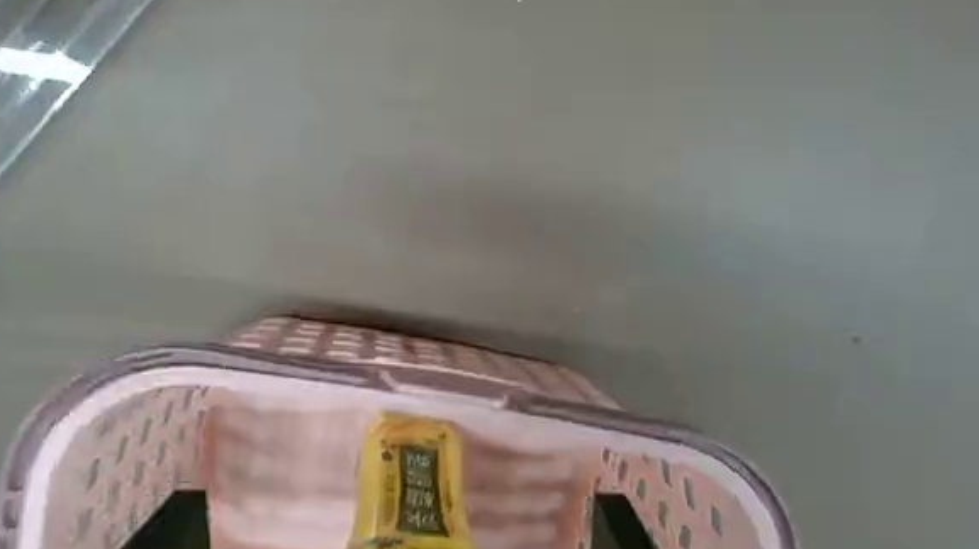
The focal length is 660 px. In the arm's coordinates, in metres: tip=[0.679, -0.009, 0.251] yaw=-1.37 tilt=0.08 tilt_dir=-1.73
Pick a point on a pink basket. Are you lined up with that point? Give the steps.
Pink basket: pixel (257, 419)
Where the gripper would land: (402, 392)
Offset right in the picture ≈ -0.089 m
Offset up in the picture ≈ -0.067 m
Picture right, in the arm's axes = (cos(yaw), sin(yaw)) = (cos(-1.37), sin(-1.37)) = (0.199, -0.980)
Picture up, in the arm's axes = (-sin(yaw), cos(yaw)) = (0.980, 0.199)
Move = offset right × picture right + offset up × picture up = -0.089 × (0.199, -0.980) + (-0.067) × (0.980, 0.199) = (-0.083, 0.074) m
New position = tip + move = (0.679, -0.009) + (-0.083, 0.074) = (0.596, 0.065) m
Distance to move = √((-0.083)² + 0.074²) = 0.111 m
Lined up (within 0.02 m)? 0.111 ≥ 0.02, so no
